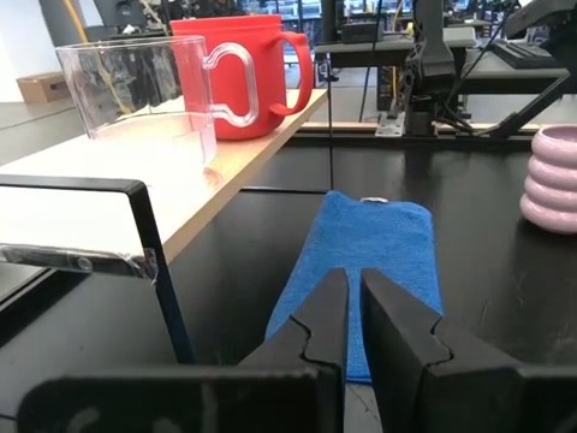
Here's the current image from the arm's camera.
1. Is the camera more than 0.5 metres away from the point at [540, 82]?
Yes.
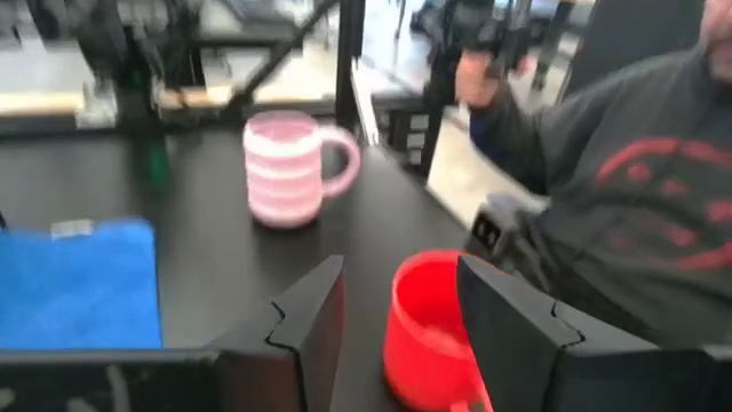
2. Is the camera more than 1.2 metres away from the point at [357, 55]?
No.
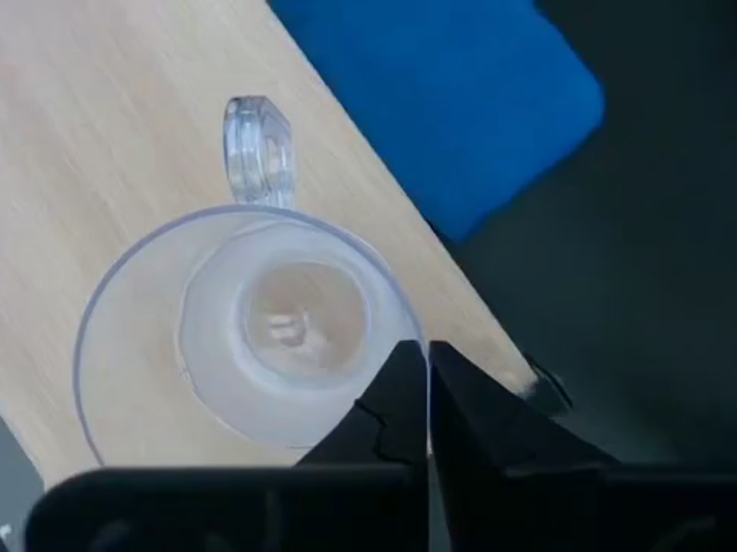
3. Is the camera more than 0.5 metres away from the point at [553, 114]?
No.
